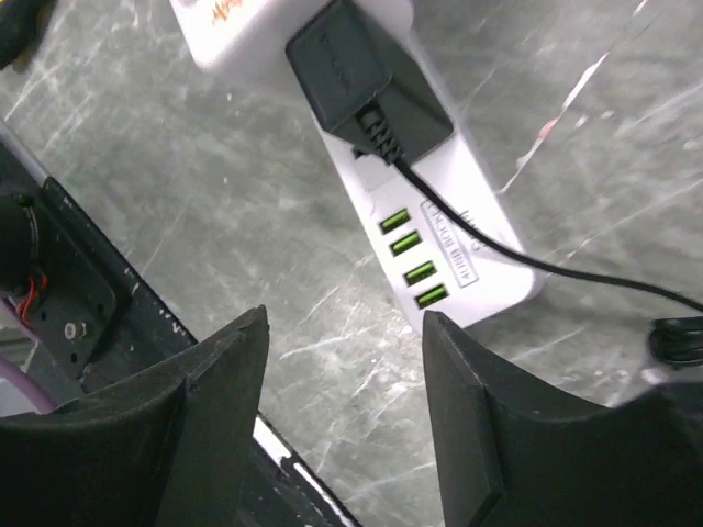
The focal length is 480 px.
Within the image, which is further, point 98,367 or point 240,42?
point 98,367

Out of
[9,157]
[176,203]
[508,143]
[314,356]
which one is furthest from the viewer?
[9,157]

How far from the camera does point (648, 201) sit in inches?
6.51

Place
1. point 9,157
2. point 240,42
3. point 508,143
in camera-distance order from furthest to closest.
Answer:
point 9,157
point 508,143
point 240,42

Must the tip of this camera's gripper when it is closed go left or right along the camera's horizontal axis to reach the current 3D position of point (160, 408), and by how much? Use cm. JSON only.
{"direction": "left", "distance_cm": 2.8}

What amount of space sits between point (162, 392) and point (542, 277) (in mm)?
138

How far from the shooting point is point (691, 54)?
16.0 cm

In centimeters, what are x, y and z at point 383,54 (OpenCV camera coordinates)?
(0.9, -5.8, 13.1)

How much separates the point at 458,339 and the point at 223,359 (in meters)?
0.055

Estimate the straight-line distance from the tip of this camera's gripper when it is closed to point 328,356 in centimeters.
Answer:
8.1

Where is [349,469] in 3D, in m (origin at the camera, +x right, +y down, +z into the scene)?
(-0.001, 0.095, 0.220)

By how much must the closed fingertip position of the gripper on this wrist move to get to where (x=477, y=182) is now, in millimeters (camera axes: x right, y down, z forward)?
(45, -46, 13)

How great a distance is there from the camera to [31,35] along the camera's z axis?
33.3cm

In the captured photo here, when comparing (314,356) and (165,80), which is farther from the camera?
(165,80)

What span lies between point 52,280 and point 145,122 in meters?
0.120

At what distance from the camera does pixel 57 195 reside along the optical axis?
1.057 feet

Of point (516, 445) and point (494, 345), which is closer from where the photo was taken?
point (516, 445)

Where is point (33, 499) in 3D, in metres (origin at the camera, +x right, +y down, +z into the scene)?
(-0.034, 0.025, 0.051)

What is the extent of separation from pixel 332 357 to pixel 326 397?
0.065 feet

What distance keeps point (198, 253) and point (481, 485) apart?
0.220 meters

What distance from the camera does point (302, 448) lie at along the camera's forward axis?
232 mm

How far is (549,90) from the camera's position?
181 mm

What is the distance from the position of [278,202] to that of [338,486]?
140 millimetres

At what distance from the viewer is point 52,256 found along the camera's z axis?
308 mm

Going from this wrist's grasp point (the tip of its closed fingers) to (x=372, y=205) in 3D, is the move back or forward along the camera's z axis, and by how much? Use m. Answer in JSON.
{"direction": "forward", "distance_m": 0.032}

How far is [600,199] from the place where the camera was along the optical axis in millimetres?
173

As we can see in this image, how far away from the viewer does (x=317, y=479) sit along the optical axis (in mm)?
228
